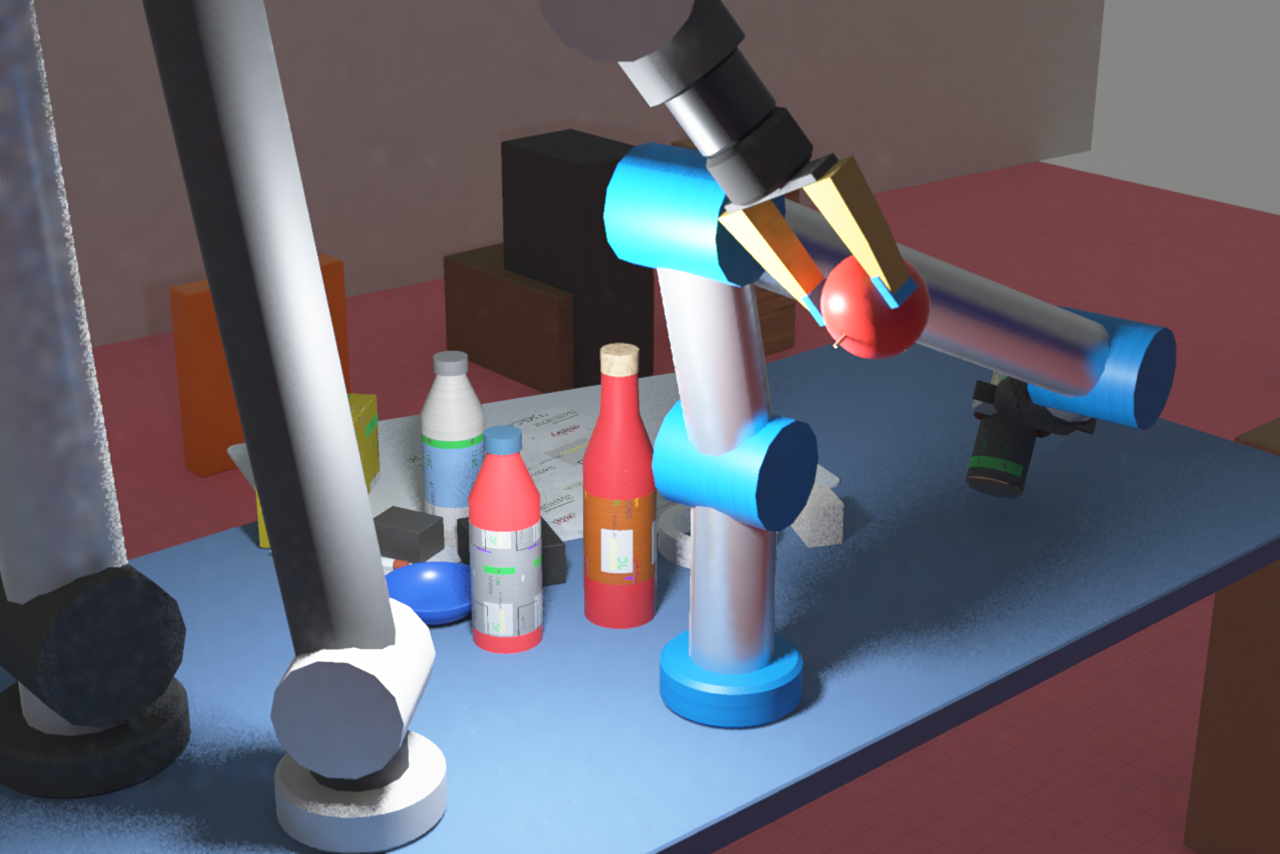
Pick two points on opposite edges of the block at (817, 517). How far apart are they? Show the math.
Physical size ~ 5.8 cm
Opposite edges: (816, 546), (819, 484)
Size in pixels = sqrt((819 - 816)**2 + (546 - 484)**2) = 62 px
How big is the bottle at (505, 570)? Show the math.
Physical size ~ 18.5 cm
Opposite edges: (502, 425), (507, 653)
Size in pixels = sqrt((507 - 502)**2 + (653 - 425)**2) = 228 px
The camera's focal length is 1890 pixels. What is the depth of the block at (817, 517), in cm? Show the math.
Distance = focal length * physical size / size in pixels = 1890 * 5.8 / 62 = 176.8 cm
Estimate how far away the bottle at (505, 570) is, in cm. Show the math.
Distance = focal length * physical size / size in pixels = 1890 * 18.5 / 228 = 153.4 cm
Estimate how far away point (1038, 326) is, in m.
1.417
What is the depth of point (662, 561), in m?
1.665
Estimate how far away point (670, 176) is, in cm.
123.2
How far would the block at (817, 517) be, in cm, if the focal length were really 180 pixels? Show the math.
Distance = focal length * physical size / size in pixels = 180 * 5.8 / 62 = 16.8 cm
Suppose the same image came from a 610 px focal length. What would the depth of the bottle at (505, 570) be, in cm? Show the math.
Distance = focal length * physical size / size in pixels = 610 * 18.5 / 228 = 49.5 cm
